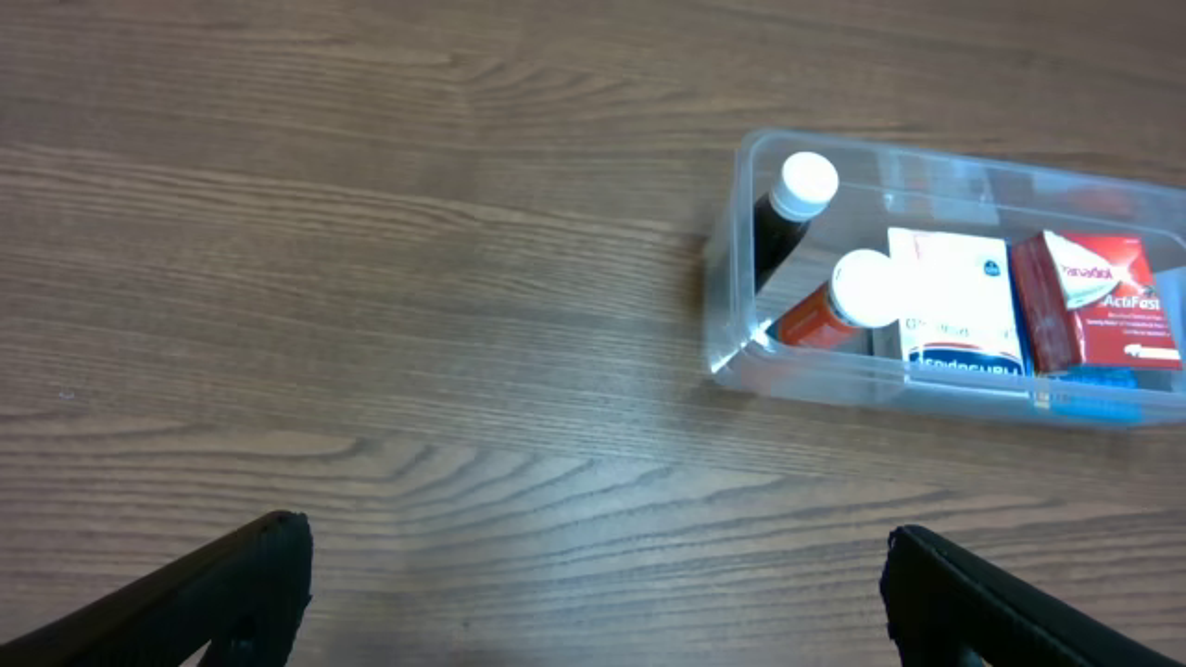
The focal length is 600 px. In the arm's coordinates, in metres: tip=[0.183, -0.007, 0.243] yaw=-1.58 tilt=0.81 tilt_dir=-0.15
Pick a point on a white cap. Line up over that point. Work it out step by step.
White cap: pixel (805, 188)
Where the gripper would land: (527, 547)
Gap right in the image ≈ 0.124 m
Gap up in the image ≈ 0.168 m
Image right, in the arm's axes = (cos(yaw), sin(yaw)) = (cos(-1.58), sin(-1.58)) = (-0.009, -1.000)
Image up, in the arm's axes = (-sin(yaw), cos(yaw)) = (1.000, -0.009)
Move = gap right × image right + gap up × image up = 0.124 × (-0.009, -1.000) + 0.168 × (1.000, -0.009) = (0.167, -0.126) m
Goal = tip + move = (0.183, -0.007) + (0.167, -0.126) = (0.350, -0.133) m
Length of the move = √(0.167² + (-0.126)²) = 0.209 m
Lined up to begin with (within 0.02 m)? 0.209 ≥ 0.02, so no
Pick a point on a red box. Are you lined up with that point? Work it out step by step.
Red box: pixel (1097, 323)
Where the gripper would land: (527, 547)
Gap right in the image ≈ 0.323 m
Gap up in the image ≈ 0.125 m
Image right, in the arm's axes = (cos(yaw), sin(yaw)) = (cos(-1.58), sin(-1.58)) = (-0.009, -1.000)
Image up, in the arm's axes = (-sin(yaw), cos(yaw)) = (1.000, -0.009)
Move = gap right × image right + gap up × image up = 0.323 × (-0.009, -1.000) + 0.125 × (1.000, -0.009) = (0.122, -0.324) m
Goal = tip + move = (0.183, -0.007) + (0.122, -0.324) = (0.305, -0.331) m
Length of the move = √(0.122² + (-0.324)²) = 0.346 m
Lined up (within 0.02 m)? 0.346 ≥ 0.02, so no
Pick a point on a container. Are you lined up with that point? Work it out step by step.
Container: pixel (912, 188)
Where the gripper would land: (527, 547)
Gap right in the image ≈ 0.217 m
Gap up in the image ≈ 0.204 m
Image right, in the arm's axes = (cos(yaw), sin(yaw)) = (cos(-1.58), sin(-1.58)) = (-0.009, -1.000)
Image up, in the arm's axes = (-sin(yaw), cos(yaw)) = (1.000, -0.009)
Move = gap right × image right + gap up × image up = 0.217 × (-0.009, -1.000) + 0.204 × (1.000, -0.009) = (0.202, -0.219) m
Goal = tip + move = (0.183, -0.007) + (0.202, -0.219) = (0.385, -0.226) m
Length of the move = √(0.202² + (-0.219)²) = 0.298 m
Lined up (within 0.02 m)? 0.298 ≥ 0.02, so no
